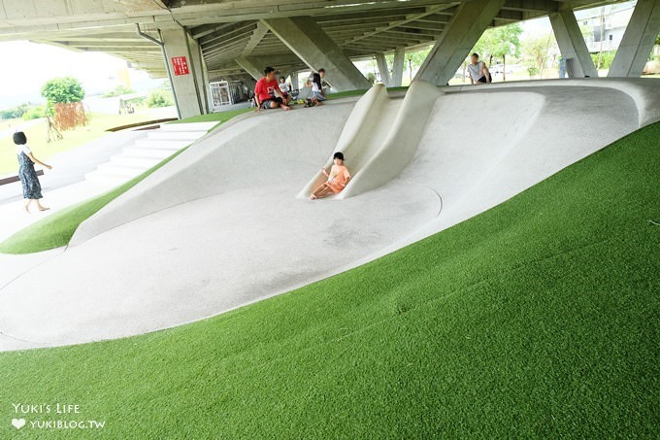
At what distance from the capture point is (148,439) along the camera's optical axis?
7.39ft

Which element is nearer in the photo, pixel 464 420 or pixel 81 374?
pixel 464 420

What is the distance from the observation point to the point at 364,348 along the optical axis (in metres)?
2.52

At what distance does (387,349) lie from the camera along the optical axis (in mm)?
2438

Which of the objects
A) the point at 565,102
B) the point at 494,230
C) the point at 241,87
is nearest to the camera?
the point at 494,230

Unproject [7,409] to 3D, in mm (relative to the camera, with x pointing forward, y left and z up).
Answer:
(2986, 2247, -1318)

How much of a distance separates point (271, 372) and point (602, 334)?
1785 millimetres

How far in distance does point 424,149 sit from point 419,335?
745 cm

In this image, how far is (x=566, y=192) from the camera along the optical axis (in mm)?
4117

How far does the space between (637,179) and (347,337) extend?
9.88 feet

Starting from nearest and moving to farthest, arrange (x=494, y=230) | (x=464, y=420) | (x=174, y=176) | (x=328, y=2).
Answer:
(x=464, y=420) < (x=494, y=230) < (x=174, y=176) < (x=328, y=2)

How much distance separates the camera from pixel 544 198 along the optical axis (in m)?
4.23

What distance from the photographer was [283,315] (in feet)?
11.4

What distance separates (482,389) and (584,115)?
212 inches

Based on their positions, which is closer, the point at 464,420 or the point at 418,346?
the point at 464,420

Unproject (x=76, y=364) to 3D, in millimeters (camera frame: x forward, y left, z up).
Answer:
(3518, 2082, -1186)

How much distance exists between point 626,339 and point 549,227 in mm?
1456

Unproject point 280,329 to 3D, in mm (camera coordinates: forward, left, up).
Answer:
(3209, 374, -821)

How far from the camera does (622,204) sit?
339 centimetres

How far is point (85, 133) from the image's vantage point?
27.8m

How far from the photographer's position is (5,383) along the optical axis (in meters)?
3.43

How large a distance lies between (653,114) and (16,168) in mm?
23988
